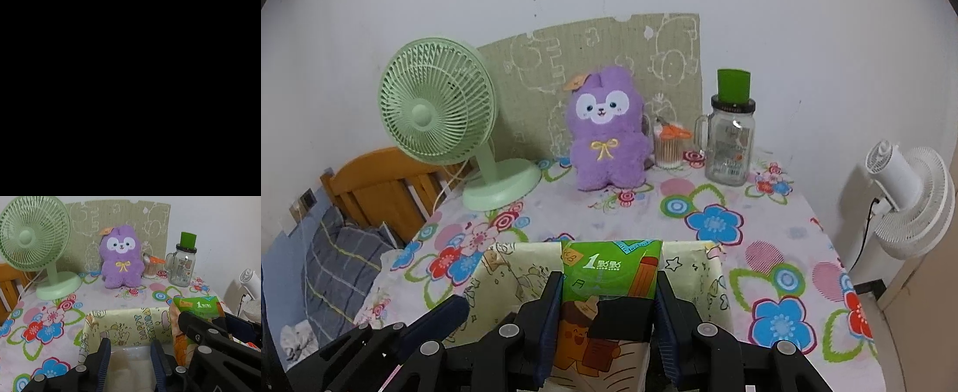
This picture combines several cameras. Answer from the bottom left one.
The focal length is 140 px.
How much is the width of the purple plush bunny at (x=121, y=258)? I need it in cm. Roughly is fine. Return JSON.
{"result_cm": 13}
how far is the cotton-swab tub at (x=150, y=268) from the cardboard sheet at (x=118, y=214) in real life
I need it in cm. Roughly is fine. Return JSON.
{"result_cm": 23}
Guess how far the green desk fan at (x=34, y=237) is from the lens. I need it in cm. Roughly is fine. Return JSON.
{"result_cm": 24}
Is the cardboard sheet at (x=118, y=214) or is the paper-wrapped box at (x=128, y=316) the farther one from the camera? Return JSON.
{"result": "cardboard sheet"}
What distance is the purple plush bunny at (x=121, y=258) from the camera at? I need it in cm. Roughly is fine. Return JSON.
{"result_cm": 41}
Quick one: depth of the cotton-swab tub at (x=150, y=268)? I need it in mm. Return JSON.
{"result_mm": 482}
